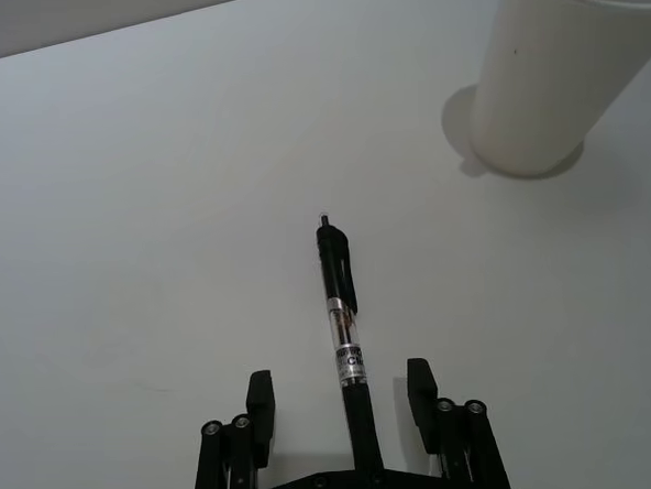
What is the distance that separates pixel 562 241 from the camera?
0.240m

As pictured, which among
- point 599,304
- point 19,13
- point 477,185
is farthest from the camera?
point 19,13

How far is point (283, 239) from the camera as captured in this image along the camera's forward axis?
0.231 meters

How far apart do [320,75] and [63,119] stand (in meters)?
0.170

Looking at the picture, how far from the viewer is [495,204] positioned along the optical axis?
0.250 m

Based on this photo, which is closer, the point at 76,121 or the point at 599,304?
the point at 599,304

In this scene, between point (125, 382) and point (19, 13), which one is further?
point (19, 13)

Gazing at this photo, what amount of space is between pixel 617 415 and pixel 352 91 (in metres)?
0.233

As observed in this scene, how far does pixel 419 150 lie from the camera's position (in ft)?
0.880

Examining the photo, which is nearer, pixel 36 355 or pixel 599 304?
pixel 36 355

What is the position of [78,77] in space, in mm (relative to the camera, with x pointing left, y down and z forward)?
(171, -115, 294)

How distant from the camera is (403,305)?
214 millimetres

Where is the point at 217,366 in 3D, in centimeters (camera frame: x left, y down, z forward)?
(4.9, 5.5, 19.5)

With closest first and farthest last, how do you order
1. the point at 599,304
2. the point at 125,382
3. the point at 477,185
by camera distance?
the point at 125,382, the point at 599,304, the point at 477,185

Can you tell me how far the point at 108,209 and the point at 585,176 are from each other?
0.283 metres

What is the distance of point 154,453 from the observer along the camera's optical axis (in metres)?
0.178

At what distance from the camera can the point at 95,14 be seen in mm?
318

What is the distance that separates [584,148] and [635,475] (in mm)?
190

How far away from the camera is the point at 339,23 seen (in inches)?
12.74

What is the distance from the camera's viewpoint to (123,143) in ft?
0.865

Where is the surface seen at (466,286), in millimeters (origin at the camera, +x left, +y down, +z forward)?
(-72, 22, 222)

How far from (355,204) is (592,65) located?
0.127 m

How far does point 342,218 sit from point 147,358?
119 mm
